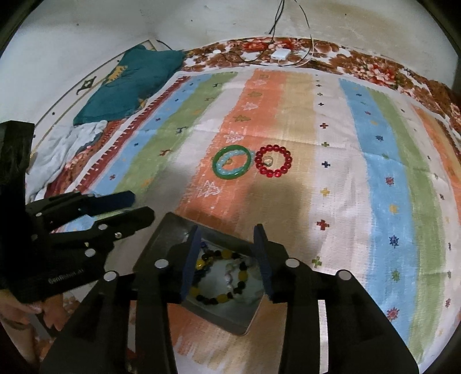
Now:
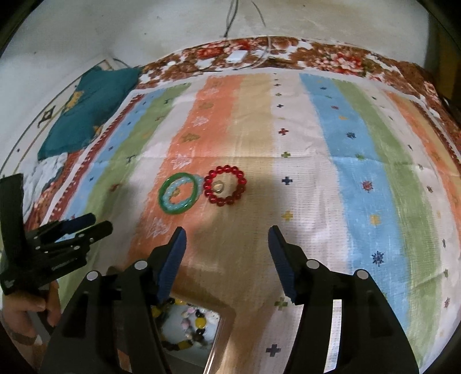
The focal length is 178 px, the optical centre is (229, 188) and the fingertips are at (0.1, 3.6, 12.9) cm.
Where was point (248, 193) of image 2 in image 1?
[293, 170]
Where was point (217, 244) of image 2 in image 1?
[266, 207]
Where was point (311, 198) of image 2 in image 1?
[345, 181]
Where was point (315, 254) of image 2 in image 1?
[346, 225]
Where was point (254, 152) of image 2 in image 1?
[299, 138]
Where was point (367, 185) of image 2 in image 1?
[389, 180]
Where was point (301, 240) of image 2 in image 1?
[334, 213]
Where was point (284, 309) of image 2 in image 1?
[318, 267]
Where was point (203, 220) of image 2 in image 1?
[254, 186]
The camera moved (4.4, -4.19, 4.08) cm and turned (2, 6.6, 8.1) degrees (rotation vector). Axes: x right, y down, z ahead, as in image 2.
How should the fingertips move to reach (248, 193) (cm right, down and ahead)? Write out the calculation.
Same point in image 1: (293, 170)
Lens distortion: too large to triangulate
Depth ≈ 26.1 cm
Right of the camera = (x - centre x) · depth / focal length = (248 - 229) · 26.1 / 178 = 2.8 cm
Down from the camera = (y - centre y) · depth / focal length = (193 - 188) · 26.1 / 178 = 0.7 cm
From the fingertips = (right, down, depth) - fingertips = (2.8, 0.7, 26.1) - (0.1, 3.6, 12.9) = (2.7, -2.9, 13.2) cm
Between the fingers? no
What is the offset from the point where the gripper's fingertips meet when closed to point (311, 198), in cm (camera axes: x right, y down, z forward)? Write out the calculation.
Same point in image 1: (345, 181)
Lens distortion: too large to triangulate
Depth ≈ 23.4 cm
Right of the camera ≈ 11.7 cm
Down from the camera ≈ 1.4 cm
From the fingertips = (right, down, depth) - fingertips = (11.7, 1.4, 23.4) - (0.1, 3.6, 12.9) = (11.6, -2.2, 10.5) cm
Between the fingers? no
